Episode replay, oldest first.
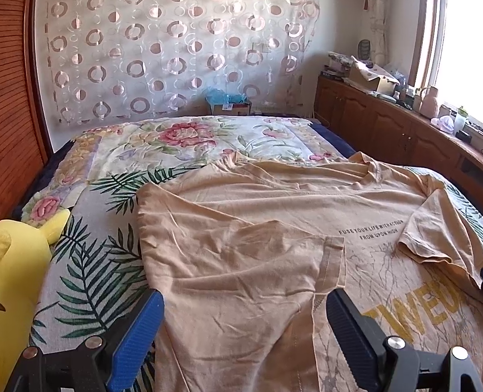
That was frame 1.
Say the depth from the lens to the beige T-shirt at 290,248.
~20.8 cm
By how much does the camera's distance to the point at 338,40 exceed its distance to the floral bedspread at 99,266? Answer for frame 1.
~159.5 cm
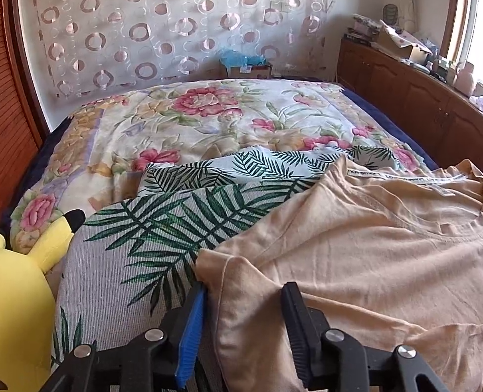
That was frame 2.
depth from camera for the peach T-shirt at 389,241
~13.9 cm
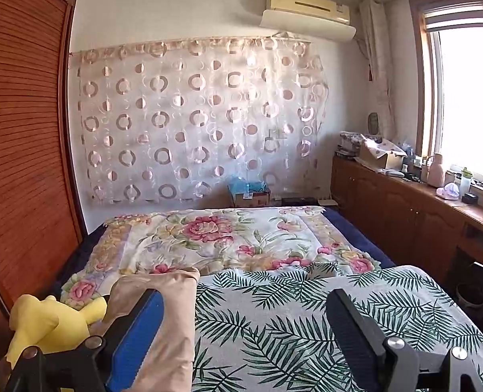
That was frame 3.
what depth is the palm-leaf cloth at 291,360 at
~27.1 cm
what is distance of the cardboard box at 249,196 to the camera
~193.5 cm
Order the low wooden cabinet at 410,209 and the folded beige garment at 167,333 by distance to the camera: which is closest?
The folded beige garment
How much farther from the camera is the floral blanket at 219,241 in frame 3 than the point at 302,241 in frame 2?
98.1 cm
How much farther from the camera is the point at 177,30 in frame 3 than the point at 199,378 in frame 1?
154.0 cm
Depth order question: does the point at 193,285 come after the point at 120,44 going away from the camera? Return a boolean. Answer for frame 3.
False
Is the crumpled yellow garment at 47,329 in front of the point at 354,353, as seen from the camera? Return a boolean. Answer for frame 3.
False
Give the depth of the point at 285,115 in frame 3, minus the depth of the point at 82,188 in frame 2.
152.6 cm
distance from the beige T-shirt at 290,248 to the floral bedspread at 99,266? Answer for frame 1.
~17.0 cm
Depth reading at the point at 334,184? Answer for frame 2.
~16.3 cm
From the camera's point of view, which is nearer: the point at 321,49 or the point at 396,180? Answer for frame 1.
The point at 396,180
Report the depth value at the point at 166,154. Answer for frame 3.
~193.7 cm
